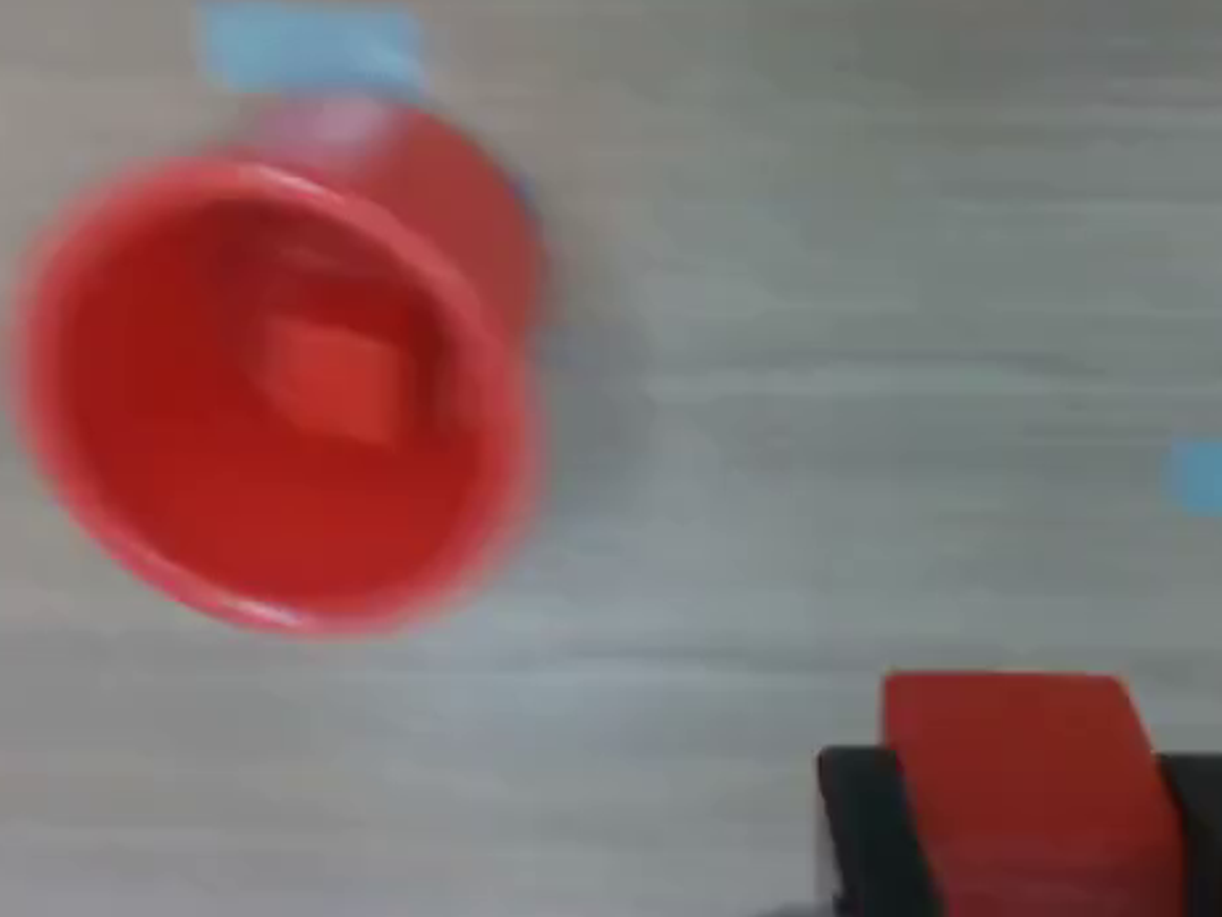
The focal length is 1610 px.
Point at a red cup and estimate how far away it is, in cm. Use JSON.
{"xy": [271, 364], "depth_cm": 35.8}
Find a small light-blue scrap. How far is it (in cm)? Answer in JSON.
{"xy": [1215, 475], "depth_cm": 37.0}
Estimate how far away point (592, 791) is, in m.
0.419
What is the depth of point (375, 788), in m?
0.423
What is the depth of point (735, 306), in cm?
36.1
